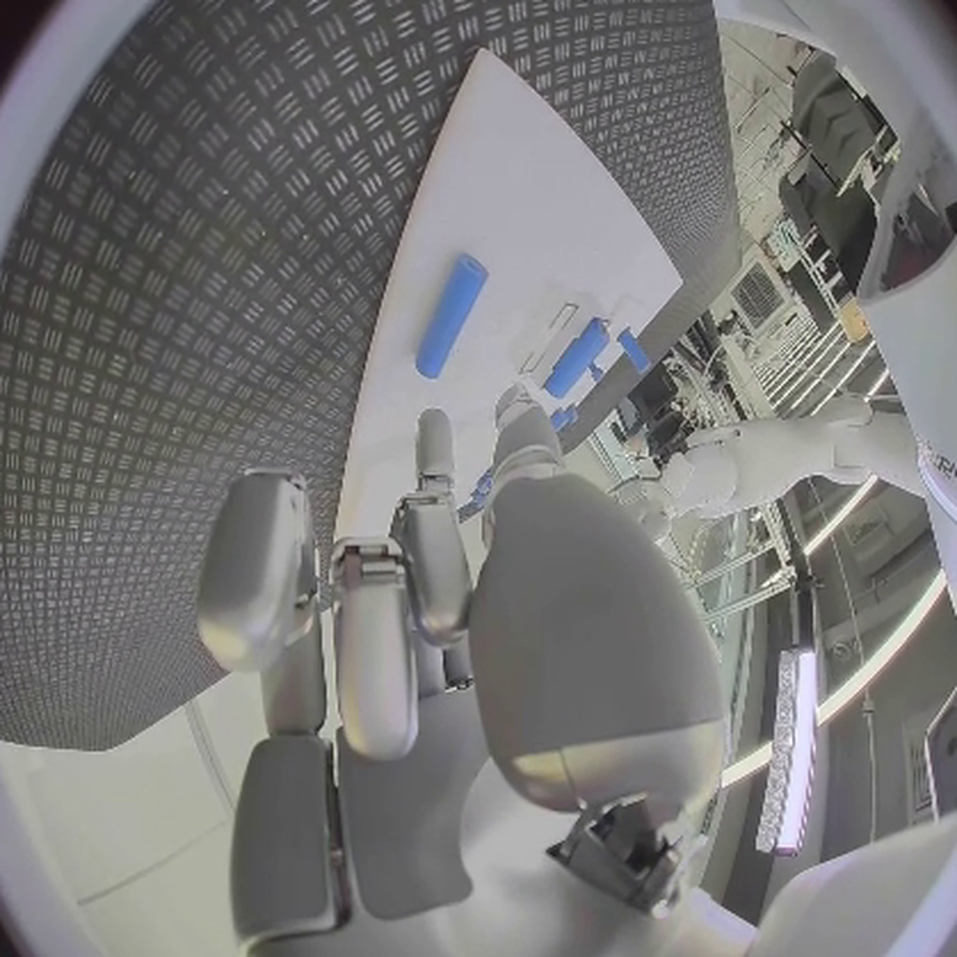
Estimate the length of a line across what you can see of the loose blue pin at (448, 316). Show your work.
Real size ≈ 5.6 cm
Edge pixels: (422, 374), (474, 259)
Size in the image = √((474 − 422)² + (374 − 259)²) = 126 px
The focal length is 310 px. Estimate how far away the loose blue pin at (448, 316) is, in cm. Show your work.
Depth = focal length × real size ÷ size in the image = 310 × 5.6 ÷ 126 = 13.8 cm
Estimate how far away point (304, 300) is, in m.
0.098
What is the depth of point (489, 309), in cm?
16.8
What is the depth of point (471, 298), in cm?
13.7
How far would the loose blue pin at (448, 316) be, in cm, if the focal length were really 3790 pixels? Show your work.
Depth = focal length × real size ÷ size in the image = 3790 × 5.6 ÷ 126 = 168.4 cm
